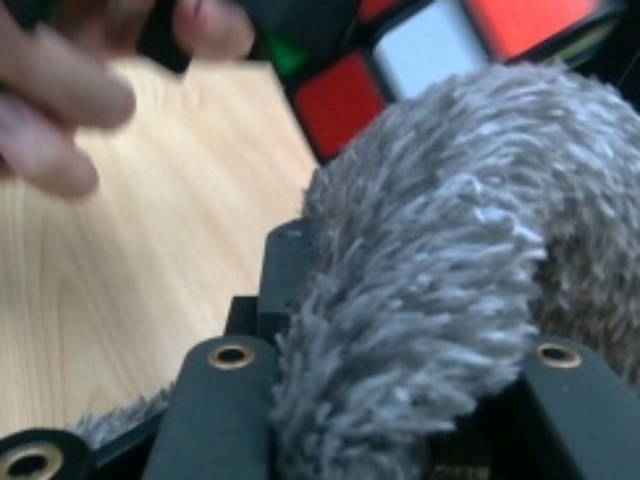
Q: Figure out whether the fluffy grey cloth at [491, 274] or the cube at [441, 9] is nearer the camera.
A: The closer one is the fluffy grey cloth.
Q: So which is further, the point at [360, 77] or the point at [276, 195]?
A: The farther one is the point at [276, 195].
Q: In this picture, how far from the camera is the point at [111, 266]? No need to be exact.
A: Roughly 10 in from the viewpoint.
Q: Estimate the camera's range to the point at [504, 457]. No need to be exact.
A: The camera is 3 in from the point at [504, 457].
Q: Compare the depth of the point at [510, 358] and the point at [242, 184]. Which is farther?
A: The point at [242, 184] is farther.
